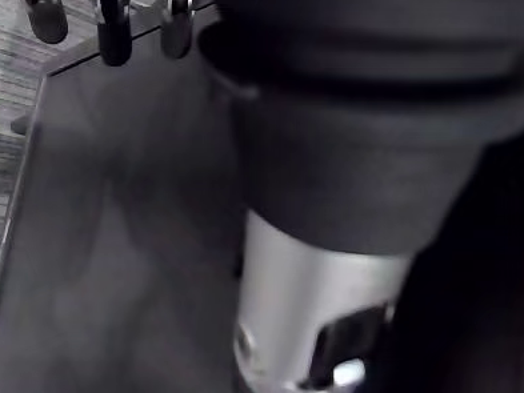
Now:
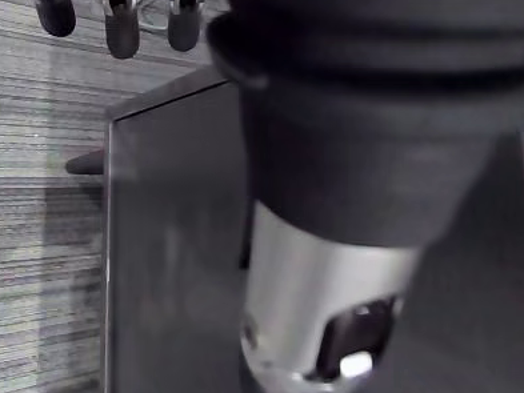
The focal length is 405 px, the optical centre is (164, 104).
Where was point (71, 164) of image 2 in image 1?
[17, 123]
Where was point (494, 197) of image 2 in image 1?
hidden
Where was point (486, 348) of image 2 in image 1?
hidden
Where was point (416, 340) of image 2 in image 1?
hidden
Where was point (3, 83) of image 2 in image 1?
out of view
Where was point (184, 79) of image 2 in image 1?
hidden
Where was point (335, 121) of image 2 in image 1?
on the gripper
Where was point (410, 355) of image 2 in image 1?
hidden
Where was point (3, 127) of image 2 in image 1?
out of view
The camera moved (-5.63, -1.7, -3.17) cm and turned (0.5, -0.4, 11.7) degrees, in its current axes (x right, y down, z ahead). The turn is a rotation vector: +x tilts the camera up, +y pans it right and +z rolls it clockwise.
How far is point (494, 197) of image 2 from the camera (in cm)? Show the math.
In image 1: hidden, so can't triangulate
Depth: about 15.7 cm
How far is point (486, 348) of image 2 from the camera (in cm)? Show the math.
In image 1: hidden, so can't triangulate
Depth: about 15.8 cm
